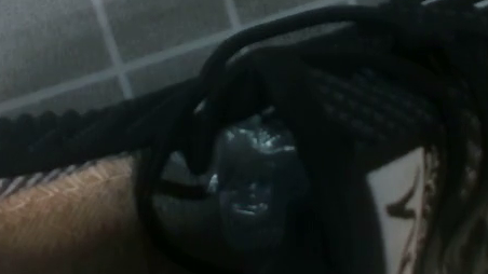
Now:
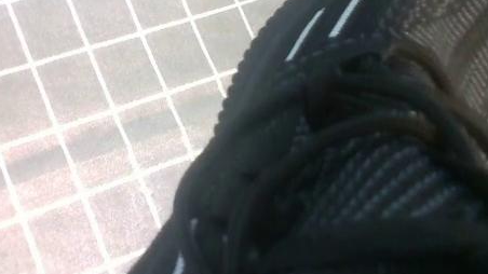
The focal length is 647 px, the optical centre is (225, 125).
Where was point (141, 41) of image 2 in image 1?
out of view
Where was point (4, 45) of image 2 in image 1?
out of view
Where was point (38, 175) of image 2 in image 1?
out of view
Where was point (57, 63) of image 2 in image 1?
out of view
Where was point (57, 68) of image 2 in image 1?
out of view
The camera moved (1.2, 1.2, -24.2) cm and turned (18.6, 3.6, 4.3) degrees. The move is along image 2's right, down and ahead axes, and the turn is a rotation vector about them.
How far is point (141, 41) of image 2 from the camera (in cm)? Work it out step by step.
Same point in image 1: out of view, so can't triangulate
Estimated depth ≈ 46.2 cm
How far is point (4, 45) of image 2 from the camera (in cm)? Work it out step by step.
Same point in image 1: out of view, so can't triangulate
Estimated depth ≈ 43.7 cm
